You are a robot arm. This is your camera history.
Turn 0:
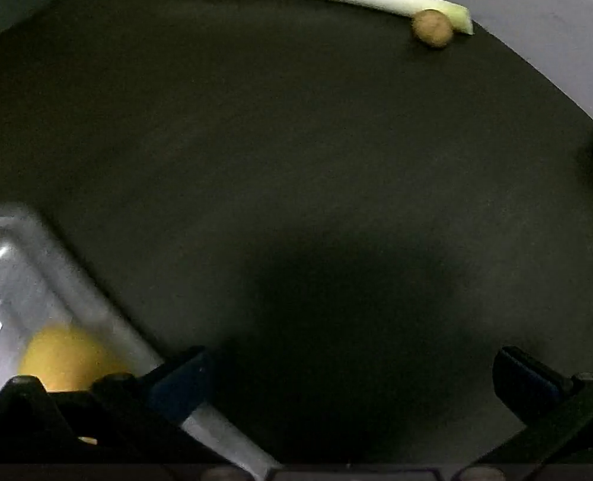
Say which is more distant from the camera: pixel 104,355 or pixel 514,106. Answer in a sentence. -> Pixel 514,106 is further.
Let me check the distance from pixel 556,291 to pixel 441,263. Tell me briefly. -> 0.073 m
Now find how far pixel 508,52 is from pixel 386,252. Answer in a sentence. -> That's roughly 0.206 m.
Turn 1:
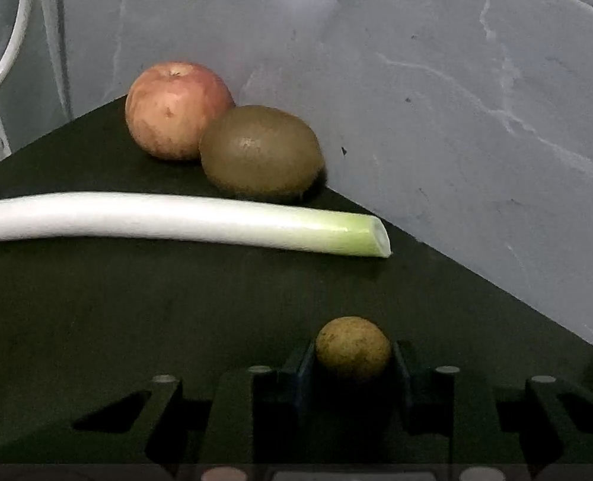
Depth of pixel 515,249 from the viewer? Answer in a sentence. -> It's roughly 0.194 m from the lens.
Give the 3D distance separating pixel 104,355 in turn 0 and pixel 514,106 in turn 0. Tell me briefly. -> Approximately 0.285 m.
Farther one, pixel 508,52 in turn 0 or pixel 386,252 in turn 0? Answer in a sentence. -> My answer is pixel 508,52 in turn 0.
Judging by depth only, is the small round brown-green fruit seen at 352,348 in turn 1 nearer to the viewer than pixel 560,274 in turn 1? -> Yes.
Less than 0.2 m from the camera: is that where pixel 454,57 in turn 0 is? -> No.
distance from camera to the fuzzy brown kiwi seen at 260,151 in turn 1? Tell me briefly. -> Roughly 0.214 m.
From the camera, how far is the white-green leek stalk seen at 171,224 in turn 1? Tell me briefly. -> Roughly 0.207 m from the viewpoint.
